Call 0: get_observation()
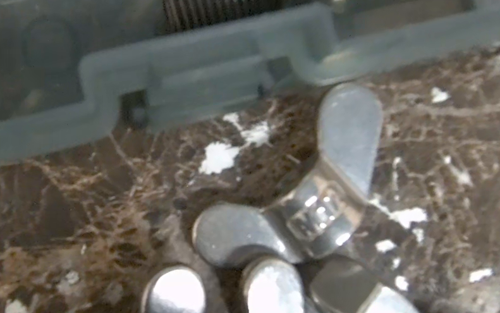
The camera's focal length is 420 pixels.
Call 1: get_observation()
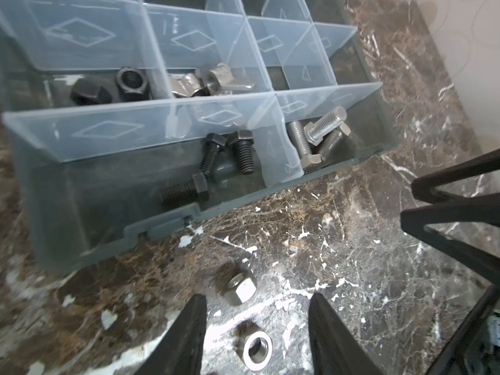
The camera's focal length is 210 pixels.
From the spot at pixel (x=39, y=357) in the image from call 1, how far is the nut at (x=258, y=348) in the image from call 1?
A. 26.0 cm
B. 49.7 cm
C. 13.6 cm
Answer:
C
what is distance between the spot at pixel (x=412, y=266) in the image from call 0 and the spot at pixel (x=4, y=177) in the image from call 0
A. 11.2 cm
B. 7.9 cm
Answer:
A
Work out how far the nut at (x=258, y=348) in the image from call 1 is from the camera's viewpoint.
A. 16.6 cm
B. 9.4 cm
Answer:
A
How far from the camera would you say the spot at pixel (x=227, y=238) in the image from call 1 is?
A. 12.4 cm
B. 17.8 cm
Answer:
B
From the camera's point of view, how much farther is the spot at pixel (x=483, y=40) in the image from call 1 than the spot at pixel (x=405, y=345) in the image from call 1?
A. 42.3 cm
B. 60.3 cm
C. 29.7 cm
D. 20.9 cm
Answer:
D
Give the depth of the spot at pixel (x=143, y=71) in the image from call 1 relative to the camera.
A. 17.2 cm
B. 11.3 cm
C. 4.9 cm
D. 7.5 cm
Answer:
A
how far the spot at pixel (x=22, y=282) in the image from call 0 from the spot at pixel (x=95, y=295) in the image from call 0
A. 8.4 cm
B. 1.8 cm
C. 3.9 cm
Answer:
B
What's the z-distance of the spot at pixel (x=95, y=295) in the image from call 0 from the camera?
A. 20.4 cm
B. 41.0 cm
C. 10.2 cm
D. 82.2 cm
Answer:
C
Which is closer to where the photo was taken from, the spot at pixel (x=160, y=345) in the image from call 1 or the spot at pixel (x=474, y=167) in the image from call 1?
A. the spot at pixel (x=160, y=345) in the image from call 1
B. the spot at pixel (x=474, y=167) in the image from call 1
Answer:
A
